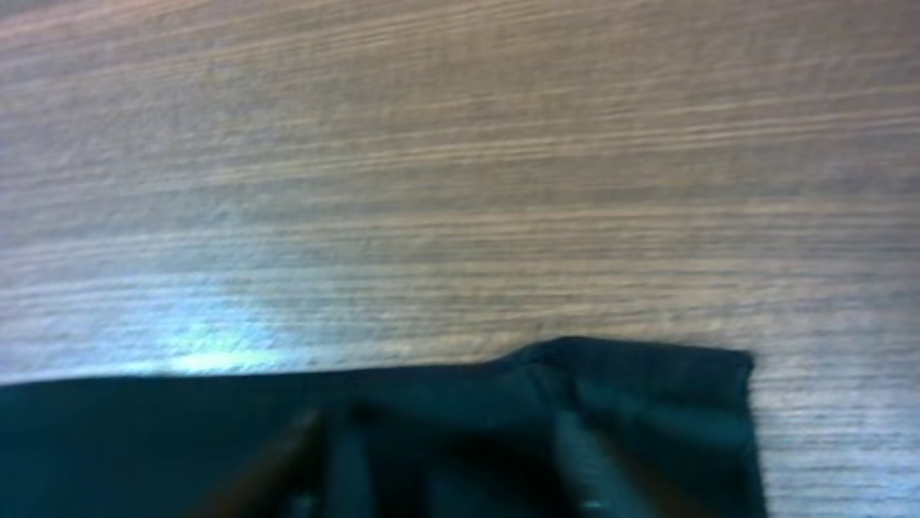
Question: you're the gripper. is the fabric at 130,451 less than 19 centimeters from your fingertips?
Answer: yes

